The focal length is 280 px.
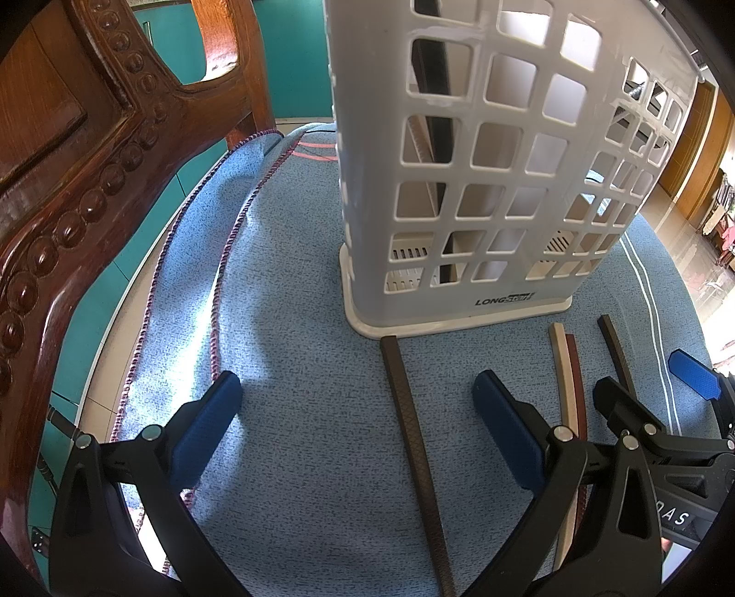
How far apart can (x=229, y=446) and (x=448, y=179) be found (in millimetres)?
127

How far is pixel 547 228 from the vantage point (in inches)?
3.32

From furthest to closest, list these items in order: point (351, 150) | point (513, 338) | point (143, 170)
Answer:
point (513, 338)
point (143, 170)
point (351, 150)

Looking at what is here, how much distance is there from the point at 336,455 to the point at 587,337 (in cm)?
14.8

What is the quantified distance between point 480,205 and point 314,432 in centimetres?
10.2

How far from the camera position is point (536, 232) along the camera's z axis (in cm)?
8.7

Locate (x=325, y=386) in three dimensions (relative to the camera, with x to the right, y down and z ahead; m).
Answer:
(-0.013, 0.038, 0.111)

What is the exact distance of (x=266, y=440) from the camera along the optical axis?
0.325 ft

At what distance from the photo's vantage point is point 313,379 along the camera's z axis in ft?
0.369

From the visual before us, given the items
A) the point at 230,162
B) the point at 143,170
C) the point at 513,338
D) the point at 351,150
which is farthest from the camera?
the point at 230,162

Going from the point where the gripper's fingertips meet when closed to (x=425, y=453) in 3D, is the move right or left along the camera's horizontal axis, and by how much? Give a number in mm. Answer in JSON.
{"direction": "right", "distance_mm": 27}

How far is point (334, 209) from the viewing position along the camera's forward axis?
17.2 centimetres

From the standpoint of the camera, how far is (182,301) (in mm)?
129

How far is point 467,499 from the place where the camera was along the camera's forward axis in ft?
0.278

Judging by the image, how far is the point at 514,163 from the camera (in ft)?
0.204

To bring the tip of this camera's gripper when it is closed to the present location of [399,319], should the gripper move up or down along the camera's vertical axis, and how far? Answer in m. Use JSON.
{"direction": "up", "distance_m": 0.023}

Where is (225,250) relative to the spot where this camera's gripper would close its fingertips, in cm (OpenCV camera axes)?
(-7.5, -6.0, 1.8)

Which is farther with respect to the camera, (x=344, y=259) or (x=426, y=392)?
(x=344, y=259)

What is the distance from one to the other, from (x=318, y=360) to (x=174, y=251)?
0.108 metres

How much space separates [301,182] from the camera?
0.609 feet

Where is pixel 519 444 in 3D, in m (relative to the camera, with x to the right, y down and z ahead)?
(0.052, 0.048, 0.069)

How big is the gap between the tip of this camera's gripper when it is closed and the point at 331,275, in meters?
0.048

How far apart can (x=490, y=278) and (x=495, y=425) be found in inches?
2.37

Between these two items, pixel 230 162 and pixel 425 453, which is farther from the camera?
pixel 230 162

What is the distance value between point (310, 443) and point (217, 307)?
0.261ft

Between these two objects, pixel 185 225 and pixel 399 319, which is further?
pixel 185 225

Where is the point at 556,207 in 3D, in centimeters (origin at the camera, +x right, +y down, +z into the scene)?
(6.8, -3.0, 7.6)
